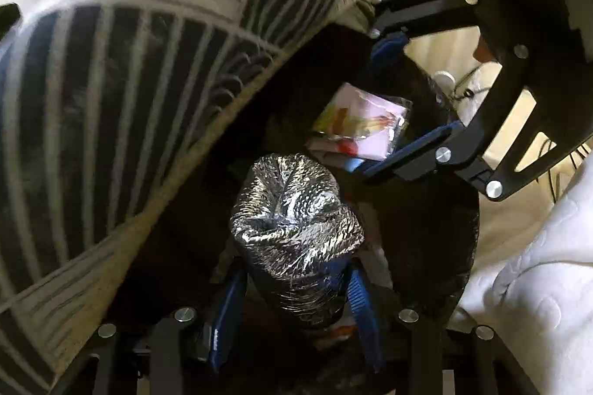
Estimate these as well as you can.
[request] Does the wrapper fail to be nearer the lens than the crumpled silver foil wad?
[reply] yes
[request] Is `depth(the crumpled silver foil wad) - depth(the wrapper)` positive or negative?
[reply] negative
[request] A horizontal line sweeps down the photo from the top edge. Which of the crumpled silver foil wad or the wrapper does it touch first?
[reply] the wrapper
